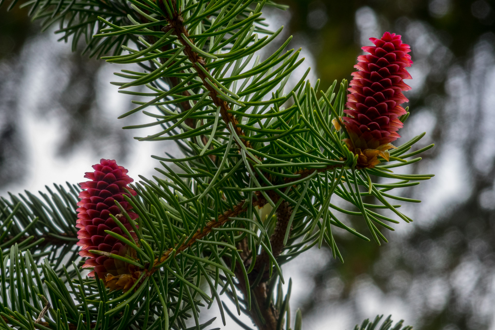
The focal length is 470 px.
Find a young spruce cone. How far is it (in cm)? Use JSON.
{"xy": [377, 98], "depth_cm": 15.0}
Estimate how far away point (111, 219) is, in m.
0.15
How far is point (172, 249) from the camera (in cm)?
15.3
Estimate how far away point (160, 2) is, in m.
0.14
